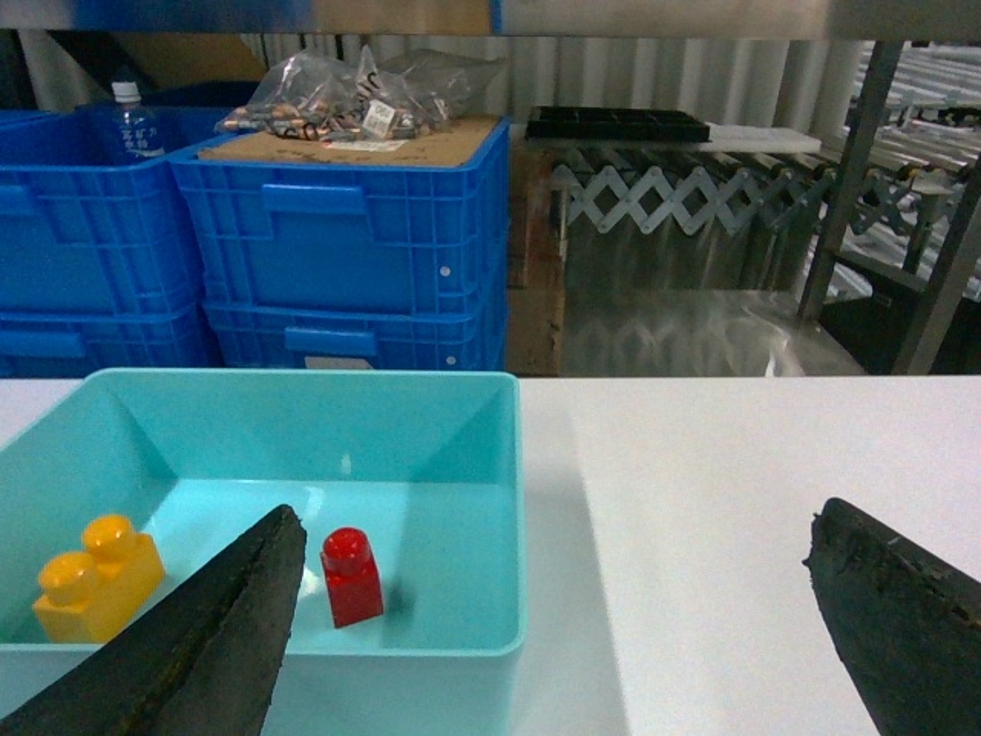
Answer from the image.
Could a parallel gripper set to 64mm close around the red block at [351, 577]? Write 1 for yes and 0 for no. 1
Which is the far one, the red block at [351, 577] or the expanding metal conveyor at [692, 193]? the expanding metal conveyor
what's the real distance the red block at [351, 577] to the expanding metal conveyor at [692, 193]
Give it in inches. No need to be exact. ~55in
